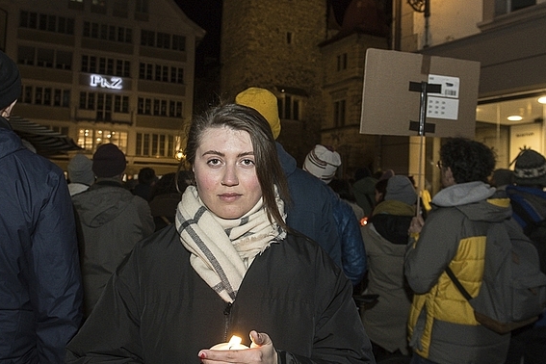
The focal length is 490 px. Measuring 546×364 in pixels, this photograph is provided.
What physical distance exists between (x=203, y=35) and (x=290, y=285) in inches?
1460

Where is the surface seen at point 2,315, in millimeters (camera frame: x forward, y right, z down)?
(2020, -1092, 538)

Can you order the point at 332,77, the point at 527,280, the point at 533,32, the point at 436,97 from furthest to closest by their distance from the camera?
the point at 332,77, the point at 533,32, the point at 436,97, the point at 527,280

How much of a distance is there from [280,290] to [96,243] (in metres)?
2.82

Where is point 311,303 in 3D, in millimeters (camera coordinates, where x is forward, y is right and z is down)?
(1702, 133, 420)

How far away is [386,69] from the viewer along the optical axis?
392cm

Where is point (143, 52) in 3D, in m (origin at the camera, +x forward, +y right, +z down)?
(34.17, -8.97, -8.95)

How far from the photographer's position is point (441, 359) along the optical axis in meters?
2.96

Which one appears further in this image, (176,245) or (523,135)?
(523,135)

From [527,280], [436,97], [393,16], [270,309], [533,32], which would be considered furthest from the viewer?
[393,16]

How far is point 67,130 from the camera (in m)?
31.8

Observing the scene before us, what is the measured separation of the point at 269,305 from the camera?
1647 millimetres

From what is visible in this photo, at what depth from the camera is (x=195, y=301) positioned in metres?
1.67

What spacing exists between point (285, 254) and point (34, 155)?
1.22 metres

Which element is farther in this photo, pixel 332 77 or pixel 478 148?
pixel 332 77

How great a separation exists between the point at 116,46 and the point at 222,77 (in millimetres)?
7432

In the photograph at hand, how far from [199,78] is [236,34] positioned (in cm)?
1093

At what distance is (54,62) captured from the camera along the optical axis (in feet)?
105

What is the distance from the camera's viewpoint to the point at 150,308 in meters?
1.70

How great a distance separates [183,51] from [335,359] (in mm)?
36068

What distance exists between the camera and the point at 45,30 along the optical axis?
31.9m

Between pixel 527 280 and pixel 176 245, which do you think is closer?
pixel 176 245

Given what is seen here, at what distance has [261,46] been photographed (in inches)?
1272
